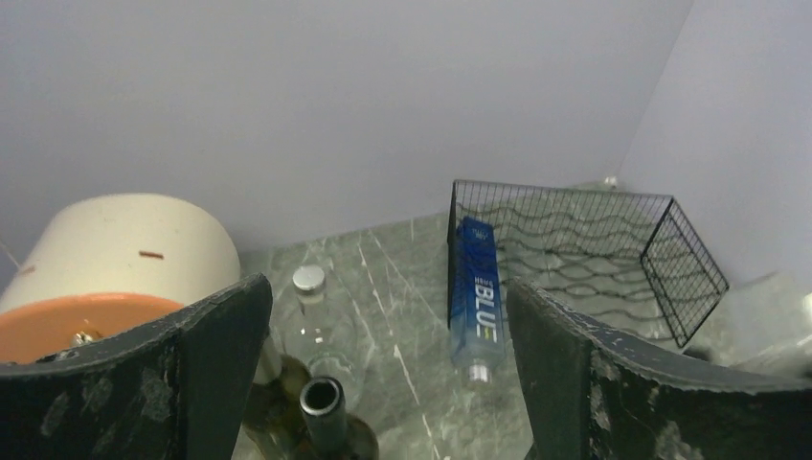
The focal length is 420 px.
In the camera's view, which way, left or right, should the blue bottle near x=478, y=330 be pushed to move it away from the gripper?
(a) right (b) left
(a) right
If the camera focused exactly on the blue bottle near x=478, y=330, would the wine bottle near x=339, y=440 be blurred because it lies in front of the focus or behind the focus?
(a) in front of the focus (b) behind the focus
(a) in front of the focus
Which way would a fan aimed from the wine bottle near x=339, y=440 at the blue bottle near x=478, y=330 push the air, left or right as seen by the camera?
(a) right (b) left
(a) right
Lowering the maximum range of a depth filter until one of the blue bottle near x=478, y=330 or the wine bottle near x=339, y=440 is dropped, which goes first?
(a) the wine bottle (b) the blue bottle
(b) the blue bottle
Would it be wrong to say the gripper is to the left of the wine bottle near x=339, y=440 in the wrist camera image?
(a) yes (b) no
(a) yes
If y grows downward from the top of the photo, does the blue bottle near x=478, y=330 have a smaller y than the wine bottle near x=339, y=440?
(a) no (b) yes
(b) yes
